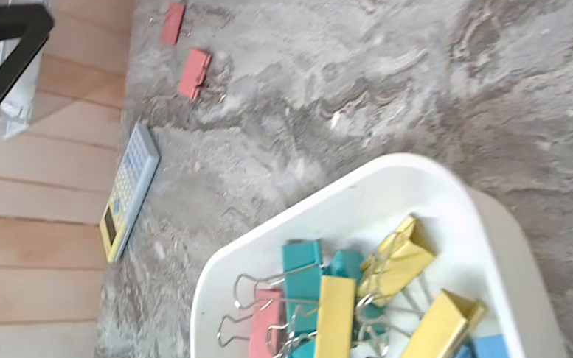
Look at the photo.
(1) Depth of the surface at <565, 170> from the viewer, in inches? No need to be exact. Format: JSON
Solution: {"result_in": 9}
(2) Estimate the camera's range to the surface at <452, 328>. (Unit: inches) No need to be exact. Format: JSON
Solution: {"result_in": 10}
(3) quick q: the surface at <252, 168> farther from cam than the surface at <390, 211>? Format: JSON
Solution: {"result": true}
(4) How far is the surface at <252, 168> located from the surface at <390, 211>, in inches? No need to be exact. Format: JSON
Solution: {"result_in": 8}
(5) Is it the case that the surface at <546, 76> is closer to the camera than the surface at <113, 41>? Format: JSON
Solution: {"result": true}
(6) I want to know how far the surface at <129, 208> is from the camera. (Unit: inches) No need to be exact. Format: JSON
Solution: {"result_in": 26}
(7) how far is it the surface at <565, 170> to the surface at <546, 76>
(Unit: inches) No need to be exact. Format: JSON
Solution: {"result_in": 2}
